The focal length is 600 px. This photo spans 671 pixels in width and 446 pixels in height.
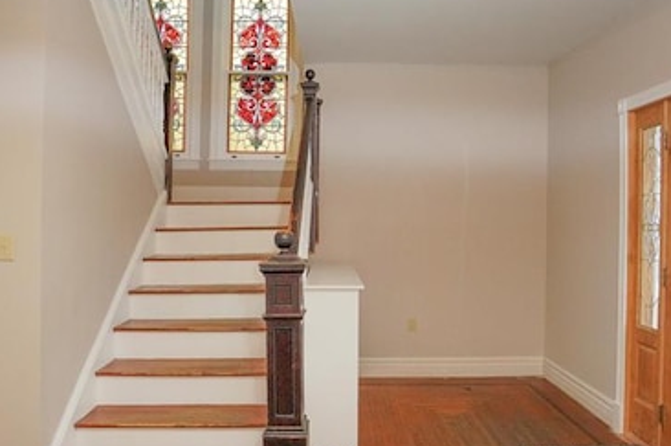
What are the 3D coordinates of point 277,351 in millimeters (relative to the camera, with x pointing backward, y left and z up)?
(-2563, 246, -548)

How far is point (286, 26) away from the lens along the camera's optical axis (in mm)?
5664

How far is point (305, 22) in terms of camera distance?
394 cm

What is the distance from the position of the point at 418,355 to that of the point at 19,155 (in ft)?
11.5

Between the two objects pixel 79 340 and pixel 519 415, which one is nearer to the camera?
pixel 79 340

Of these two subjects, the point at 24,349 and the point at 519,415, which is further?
the point at 519,415

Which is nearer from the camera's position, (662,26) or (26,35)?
(26,35)

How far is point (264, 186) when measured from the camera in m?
5.51

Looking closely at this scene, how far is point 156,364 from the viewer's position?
3158 mm

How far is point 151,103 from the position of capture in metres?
4.17

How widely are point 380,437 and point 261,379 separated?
106 centimetres

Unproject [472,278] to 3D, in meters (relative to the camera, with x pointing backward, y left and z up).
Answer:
(-5.06, -1.16, -0.47)

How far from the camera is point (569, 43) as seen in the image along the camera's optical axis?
4314 millimetres

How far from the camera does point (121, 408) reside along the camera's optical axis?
3.00 meters

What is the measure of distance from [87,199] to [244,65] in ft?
9.76

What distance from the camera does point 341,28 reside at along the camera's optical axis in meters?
4.04

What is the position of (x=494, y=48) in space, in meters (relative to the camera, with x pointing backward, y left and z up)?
(-4.52, -1.20, 1.32)

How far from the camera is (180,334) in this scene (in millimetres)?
3253

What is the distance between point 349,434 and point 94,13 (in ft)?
8.60

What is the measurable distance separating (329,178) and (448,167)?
1.01m

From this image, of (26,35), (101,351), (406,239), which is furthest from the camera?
(406,239)

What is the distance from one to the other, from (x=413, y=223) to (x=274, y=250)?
1478 millimetres

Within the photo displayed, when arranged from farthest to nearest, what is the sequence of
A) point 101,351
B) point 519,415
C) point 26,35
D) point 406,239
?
point 406,239
point 519,415
point 101,351
point 26,35
